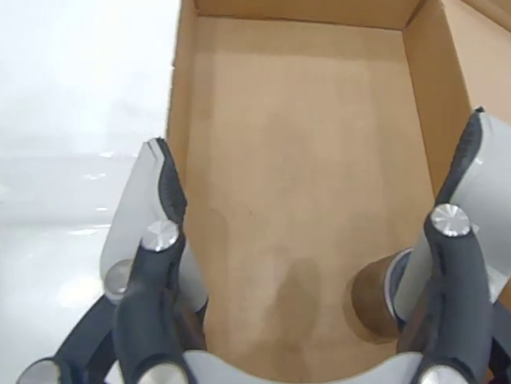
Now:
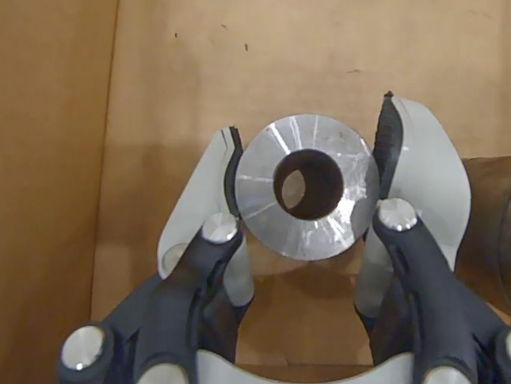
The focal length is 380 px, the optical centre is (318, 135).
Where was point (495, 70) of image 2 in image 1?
[383, 210]
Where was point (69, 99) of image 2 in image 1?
hidden
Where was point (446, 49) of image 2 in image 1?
[355, 202]
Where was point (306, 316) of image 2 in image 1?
[295, 366]
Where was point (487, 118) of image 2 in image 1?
[382, 237]
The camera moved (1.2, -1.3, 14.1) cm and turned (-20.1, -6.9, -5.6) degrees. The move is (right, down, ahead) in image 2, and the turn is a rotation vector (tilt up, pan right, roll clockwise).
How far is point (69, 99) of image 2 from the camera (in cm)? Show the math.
Match in image 1: hidden, so can't triangulate
Estimated depth ≈ 11.6 cm
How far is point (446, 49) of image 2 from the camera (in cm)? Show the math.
Match in image 1: (355, 202)
Lens distortion: small
Without the rotation = (355, 202) rotated by (20.1, 6.9, 5.6) degrees = (402, 73)
Parallax in x = 402 - 446 = -44 px
Pixels from centre = 402 - 318 = 84 px
Depth = (focal length * move right - pixels from centre * move ahead) / parallax = (380 * 1.2 - 84 * 14.1) / (-44) = (456 - 1184.4) / (-44) = -728.4 / (-44) = 16.6 cm
